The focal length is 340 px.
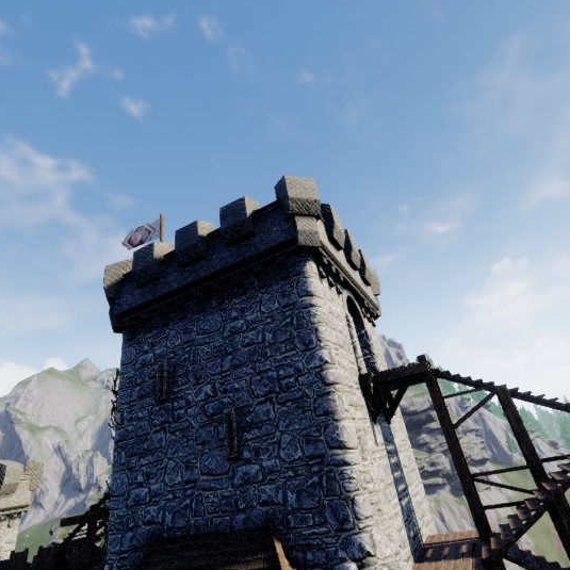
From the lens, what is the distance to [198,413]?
42.0ft

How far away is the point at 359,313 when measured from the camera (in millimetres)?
17621

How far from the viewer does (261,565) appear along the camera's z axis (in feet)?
31.4

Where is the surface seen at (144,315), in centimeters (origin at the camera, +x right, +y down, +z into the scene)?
(-628, 138, 1556)

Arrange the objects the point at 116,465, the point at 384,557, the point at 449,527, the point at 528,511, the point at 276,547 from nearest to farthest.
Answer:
1. the point at 384,557
2. the point at 276,547
3. the point at 528,511
4. the point at 116,465
5. the point at 449,527

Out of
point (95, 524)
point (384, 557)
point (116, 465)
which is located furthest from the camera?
point (95, 524)

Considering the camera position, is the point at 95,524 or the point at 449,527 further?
the point at 449,527

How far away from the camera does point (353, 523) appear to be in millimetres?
9284

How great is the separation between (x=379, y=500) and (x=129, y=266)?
1479 cm

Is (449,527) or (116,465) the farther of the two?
(449,527)

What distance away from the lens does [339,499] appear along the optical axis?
9635mm

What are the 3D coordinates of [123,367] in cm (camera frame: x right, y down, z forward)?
(-717, 364, 1556)

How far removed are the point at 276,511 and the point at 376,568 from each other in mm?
2996

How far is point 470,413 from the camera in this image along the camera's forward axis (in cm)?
1253

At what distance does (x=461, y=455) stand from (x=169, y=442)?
444 inches

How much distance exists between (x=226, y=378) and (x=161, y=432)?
11.0ft

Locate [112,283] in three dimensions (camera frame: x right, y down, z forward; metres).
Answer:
(-8.35, -0.05, 16.84)

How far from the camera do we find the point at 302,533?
9809 millimetres

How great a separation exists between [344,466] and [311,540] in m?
2.10

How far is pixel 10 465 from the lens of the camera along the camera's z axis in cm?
2661

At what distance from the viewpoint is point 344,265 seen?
634 inches

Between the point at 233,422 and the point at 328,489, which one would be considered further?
the point at 233,422

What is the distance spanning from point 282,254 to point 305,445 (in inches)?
259
